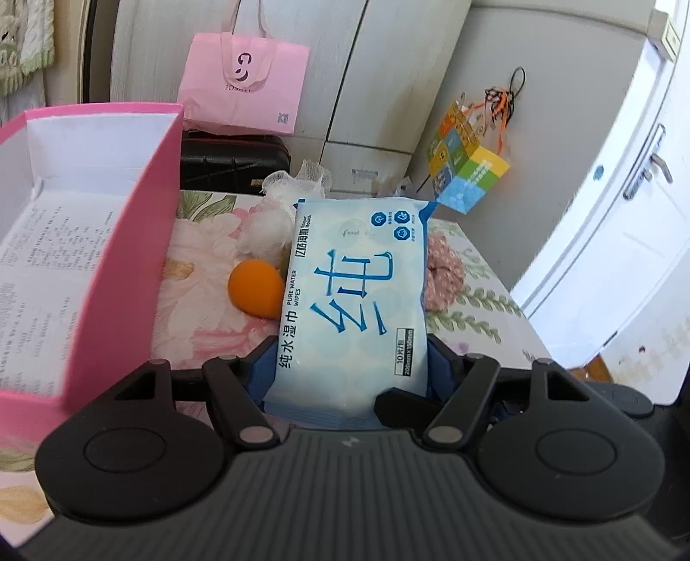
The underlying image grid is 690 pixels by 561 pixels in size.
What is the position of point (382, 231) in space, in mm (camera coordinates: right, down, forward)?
(18, -18, 164)

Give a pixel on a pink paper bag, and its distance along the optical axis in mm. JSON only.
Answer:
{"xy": [244, 86], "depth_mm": 688}

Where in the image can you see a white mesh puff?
(270,227)

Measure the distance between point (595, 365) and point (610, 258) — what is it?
0.920m

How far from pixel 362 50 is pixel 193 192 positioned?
773 mm

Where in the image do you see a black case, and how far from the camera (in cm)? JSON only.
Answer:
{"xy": [233, 162], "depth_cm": 72.5}

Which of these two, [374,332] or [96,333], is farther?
[374,332]

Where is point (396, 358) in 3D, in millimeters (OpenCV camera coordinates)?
(21, 40, 135)

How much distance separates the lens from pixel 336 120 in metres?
0.964

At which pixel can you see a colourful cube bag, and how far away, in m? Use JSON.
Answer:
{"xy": [468, 173], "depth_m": 0.726}

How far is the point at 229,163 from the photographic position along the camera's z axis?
722mm

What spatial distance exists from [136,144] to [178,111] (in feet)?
0.188

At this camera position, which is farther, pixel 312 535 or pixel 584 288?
pixel 584 288

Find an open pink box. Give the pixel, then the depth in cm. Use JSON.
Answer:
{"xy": [125, 242], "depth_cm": 13.0}

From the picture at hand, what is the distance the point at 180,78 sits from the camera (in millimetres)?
701

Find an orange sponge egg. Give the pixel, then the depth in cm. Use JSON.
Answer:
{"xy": [255, 287], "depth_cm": 22.6}

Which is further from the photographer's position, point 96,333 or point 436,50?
point 436,50

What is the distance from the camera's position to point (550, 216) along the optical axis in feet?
1.988

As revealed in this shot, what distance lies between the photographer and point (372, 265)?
15.5 centimetres

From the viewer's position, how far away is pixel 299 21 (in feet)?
2.295

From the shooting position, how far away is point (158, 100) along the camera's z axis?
28.30 inches

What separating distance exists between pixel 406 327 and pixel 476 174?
2.288 feet

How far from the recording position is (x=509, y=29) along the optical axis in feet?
2.202
